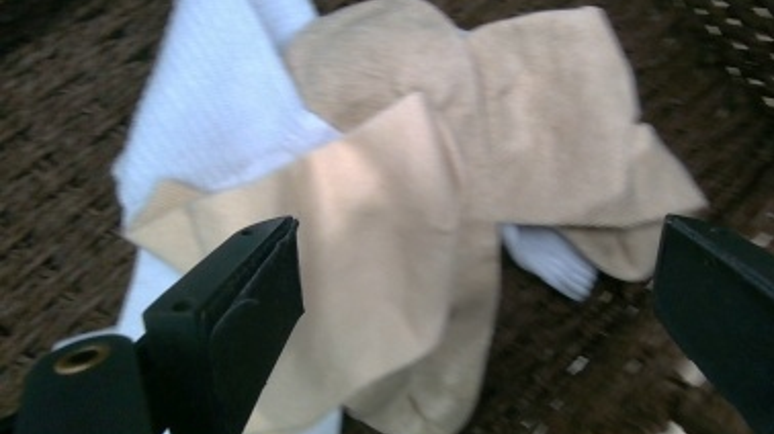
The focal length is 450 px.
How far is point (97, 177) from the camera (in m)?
0.160
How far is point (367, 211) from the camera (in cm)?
14.7
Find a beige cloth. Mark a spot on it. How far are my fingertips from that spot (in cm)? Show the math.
Where the fingertips would meet: at (472, 240), depth ≈ 11.4 cm
Beige cloth: at (486, 115), depth ≈ 16.5 cm
Forward = object depth − fingertip depth = 16.5 − 11.4 = 5.1 cm
Right of the fingertips ≈ 1.0 cm
Down from the fingertips ≈ -4.3 cm
Straight-line distance = √(forward² + right² + down²) = √(5.1² + 1.0² + (-4.3)²) = 6.7 cm
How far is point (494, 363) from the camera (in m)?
0.186
